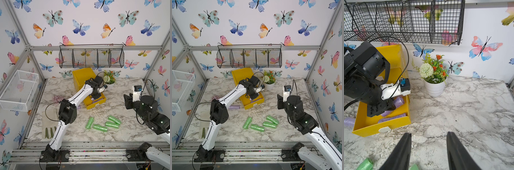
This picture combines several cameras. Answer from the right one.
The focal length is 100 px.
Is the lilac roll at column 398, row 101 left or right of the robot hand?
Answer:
left
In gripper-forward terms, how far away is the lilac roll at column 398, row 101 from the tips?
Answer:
20.1 centimeters
